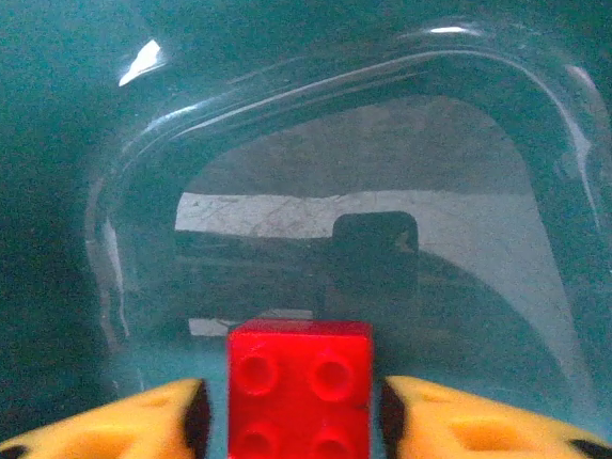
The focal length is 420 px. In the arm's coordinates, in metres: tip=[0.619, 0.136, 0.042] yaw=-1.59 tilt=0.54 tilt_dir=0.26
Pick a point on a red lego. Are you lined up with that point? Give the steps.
Red lego: pixel (298, 392)
Going straight down, the gripper lands at: (295, 396)
Gap right in the picture ≈ 0.002 m
Gap up in the picture ≈ 0.004 m
Picture right, in the arm's axes = (cos(yaw), sin(yaw)) = (cos(-1.59), sin(-1.59)) = (-0.019, -1.000)
Picture up, in the arm's axes = (-sin(yaw), cos(yaw)) = (1.000, -0.019)
Move = gap right * picture right + gap up * picture up = 0.002 * (-0.019, -1.000) + 0.004 * (1.000, -0.019) = (0.004, -0.002) m
New position = tip + move = (0.619, 0.136) + (0.004, -0.002) = (0.623, 0.134) m
Length of the move = sqrt(0.004^2 + (-0.002)^2) = 0.004 m
Lined up (within 0.02 m)? 0.004 < 0.02, so yes
